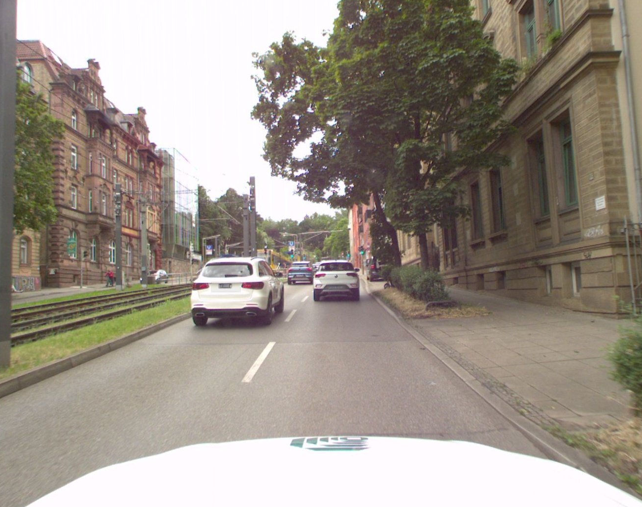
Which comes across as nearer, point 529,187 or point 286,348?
point 286,348

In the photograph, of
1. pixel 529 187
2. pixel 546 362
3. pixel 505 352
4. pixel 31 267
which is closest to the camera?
pixel 546 362

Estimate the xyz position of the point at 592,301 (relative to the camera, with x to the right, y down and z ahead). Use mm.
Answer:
(5606, 985, 9837)

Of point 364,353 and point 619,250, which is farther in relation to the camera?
point 619,250

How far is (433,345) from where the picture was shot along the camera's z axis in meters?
8.20

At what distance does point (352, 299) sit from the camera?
18.5 meters

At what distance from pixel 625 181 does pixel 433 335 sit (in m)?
4.82

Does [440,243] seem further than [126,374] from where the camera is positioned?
Yes

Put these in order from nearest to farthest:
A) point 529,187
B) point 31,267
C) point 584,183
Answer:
point 584,183, point 529,187, point 31,267

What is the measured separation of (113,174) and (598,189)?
51790 mm

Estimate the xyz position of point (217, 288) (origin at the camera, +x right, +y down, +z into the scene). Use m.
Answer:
(-2.24, 0.75, 10.32)

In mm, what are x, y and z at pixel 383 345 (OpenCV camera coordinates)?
(1114, 1630, 8507)

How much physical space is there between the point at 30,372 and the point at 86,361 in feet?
4.39

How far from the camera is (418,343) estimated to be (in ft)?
28.2

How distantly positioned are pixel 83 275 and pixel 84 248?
2.52 m

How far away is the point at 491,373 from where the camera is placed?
605cm

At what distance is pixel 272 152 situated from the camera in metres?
17.5

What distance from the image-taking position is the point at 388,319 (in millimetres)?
12207

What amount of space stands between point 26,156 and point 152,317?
81.3ft

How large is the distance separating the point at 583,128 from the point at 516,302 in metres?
4.99

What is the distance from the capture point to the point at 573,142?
34.4 ft

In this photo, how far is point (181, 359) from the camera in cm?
763

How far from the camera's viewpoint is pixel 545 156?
465 inches
